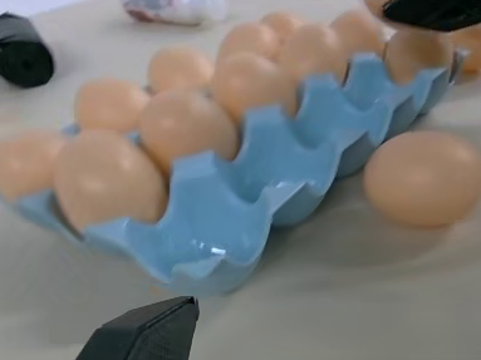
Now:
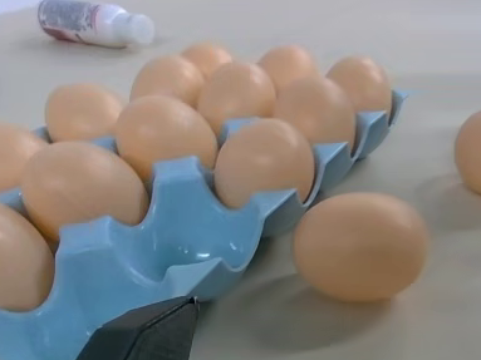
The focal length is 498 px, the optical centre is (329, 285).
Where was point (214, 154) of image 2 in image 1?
[294, 103]
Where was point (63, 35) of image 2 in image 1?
[144, 16]
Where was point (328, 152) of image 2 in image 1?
[395, 100]
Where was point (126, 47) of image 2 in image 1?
[200, 24]
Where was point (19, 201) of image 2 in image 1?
[138, 139]
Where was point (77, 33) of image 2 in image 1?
[157, 12]
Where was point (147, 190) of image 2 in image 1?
[239, 132]
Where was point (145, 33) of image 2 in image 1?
[218, 10]
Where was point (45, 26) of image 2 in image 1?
[129, 8]
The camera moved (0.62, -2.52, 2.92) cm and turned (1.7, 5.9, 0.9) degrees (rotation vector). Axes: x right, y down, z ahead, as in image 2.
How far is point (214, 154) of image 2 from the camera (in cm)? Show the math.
In image 1: (294, 103)
Lens distortion: small
With the camera's turn undone = (294, 103) rotated by (-1.7, -5.9, -0.9) degrees = (240, 118)
Parallax in y = 118 - 154 = -36 px
Pixels from centre = 118 - 285 = -167 px
Depth = (focal length · move down - pixels from centre · move ahead) / parallax = (498 · (-2.52) - (-167) · 2.92) / (-36) = (-1254.96 - (-487.64)) / (-36) = -767.32 / (-36) = 21.3 cm
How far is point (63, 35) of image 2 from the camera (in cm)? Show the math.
In image 1: (144, 16)
Lens distortion: too large to triangulate
Estimated depth ≈ 48.0 cm
